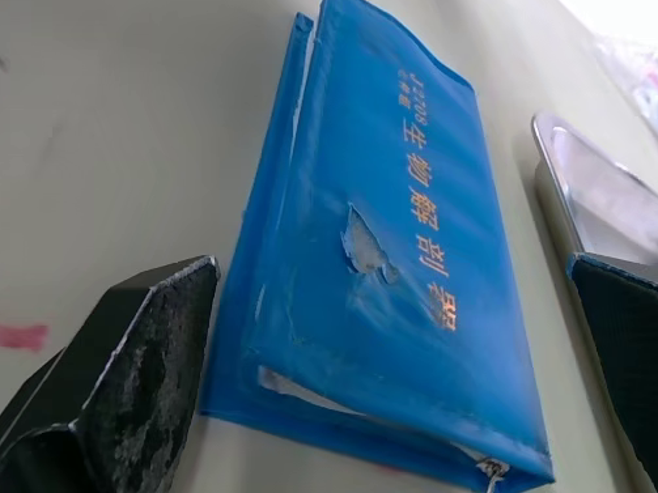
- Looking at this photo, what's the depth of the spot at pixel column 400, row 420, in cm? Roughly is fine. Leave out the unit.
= 10
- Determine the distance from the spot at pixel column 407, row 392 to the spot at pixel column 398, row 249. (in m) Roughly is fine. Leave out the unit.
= 0.04
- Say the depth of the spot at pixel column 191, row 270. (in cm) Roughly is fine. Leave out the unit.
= 9
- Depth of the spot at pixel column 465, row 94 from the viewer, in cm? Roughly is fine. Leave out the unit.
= 21
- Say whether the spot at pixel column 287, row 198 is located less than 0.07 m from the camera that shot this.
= Nope
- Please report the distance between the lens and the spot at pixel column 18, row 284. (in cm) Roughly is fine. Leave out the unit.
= 9
